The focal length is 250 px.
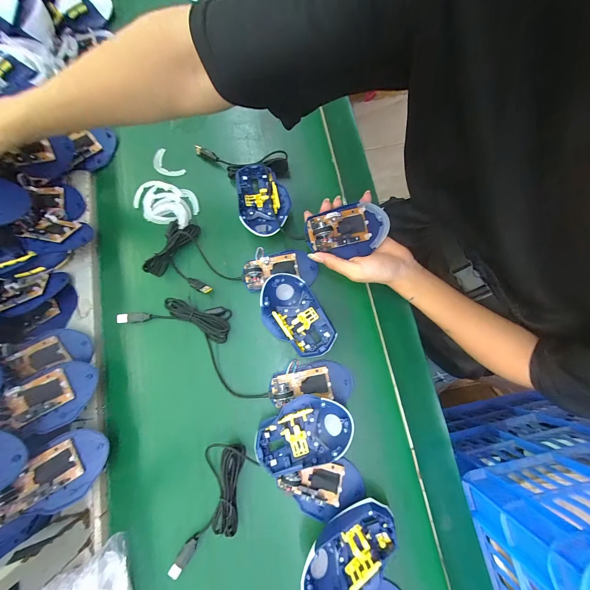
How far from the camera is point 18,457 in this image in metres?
0.262

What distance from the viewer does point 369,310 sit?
38.0 centimetres

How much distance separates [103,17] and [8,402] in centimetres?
65.4

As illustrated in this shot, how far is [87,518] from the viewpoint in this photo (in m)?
0.307

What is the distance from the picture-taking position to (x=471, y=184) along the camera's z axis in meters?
0.269

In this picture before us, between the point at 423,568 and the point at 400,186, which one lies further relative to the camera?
the point at 400,186

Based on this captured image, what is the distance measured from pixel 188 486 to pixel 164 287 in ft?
0.943

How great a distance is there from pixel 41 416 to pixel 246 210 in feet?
1.193

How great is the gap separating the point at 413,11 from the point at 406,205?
32.2cm

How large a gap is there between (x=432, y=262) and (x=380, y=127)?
1009 mm

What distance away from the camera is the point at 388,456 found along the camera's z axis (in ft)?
1.088

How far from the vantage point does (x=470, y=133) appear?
219mm

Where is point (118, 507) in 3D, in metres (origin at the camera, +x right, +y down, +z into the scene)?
(-0.223, 0.269, 0.314)

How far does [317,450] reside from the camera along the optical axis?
310 mm

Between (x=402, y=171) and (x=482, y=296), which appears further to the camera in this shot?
(x=402, y=171)

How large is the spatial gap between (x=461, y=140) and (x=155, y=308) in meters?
0.421

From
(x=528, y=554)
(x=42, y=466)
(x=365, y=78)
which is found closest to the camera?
(x=365, y=78)

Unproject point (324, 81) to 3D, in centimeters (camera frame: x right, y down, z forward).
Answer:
(2.5, -18.6, 21.7)

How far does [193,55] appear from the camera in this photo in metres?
0.219

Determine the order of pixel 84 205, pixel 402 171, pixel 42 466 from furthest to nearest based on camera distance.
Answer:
pixel 402 171 → pixel 84 205 → pixel 42 466

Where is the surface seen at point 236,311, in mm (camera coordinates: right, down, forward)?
(-87, 24, 372)

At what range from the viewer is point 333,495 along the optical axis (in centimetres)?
31.0

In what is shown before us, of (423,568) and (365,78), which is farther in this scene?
(423,568)
